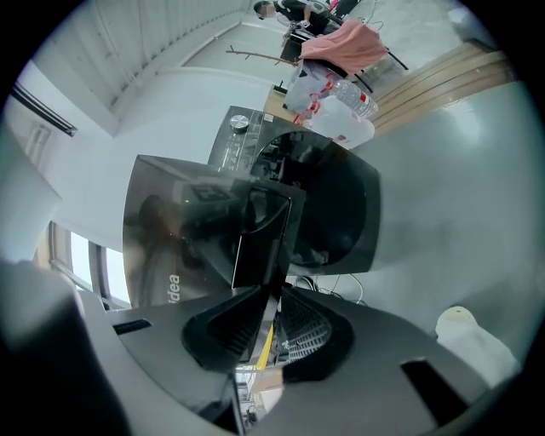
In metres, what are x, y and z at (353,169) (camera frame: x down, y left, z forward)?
(-0.237, -0.378, 0.529)

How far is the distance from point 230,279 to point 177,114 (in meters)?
1.735

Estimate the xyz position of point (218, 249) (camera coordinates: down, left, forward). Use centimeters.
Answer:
(2.4, 4.5, 10.1)

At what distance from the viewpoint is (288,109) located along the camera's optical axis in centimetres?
124.5

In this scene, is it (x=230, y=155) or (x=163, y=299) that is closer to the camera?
(x=163, y=299)

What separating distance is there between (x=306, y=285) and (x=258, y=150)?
1.115 metres

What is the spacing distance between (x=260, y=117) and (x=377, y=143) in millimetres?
768

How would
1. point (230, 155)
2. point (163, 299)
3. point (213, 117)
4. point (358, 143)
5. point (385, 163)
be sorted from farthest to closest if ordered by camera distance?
point (213, 117) > point (358, 143) > point (385, 163) > point (230, 155) > point (163, 299)

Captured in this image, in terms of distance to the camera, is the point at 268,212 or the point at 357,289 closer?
the point at 268,212

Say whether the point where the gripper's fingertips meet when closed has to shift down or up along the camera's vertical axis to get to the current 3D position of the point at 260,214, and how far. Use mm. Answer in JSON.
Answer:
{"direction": "up", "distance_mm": 58}

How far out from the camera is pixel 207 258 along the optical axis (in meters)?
0.099

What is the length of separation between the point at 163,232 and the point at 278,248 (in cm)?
10.2

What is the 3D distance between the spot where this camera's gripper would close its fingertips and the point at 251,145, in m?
0.417

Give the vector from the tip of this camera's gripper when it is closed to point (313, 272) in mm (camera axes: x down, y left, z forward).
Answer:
(150, -164, 365)

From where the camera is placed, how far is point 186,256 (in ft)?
0.317

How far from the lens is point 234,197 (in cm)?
10.3

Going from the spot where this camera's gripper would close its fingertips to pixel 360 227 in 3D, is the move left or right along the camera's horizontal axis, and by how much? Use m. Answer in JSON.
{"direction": "right", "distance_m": 0.390}

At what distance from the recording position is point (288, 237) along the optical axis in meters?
0.105

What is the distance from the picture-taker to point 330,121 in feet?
2.354

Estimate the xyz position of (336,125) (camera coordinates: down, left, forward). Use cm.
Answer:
(-65.9, -44.1, 72.8)

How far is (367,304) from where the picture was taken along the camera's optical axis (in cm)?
54.5

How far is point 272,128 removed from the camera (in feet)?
1.366

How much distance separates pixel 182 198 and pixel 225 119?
1.485 ft

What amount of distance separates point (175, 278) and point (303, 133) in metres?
0.538

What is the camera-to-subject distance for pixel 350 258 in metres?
0.532

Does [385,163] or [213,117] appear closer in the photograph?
[385,163]

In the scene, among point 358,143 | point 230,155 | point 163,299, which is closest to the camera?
point 163,299
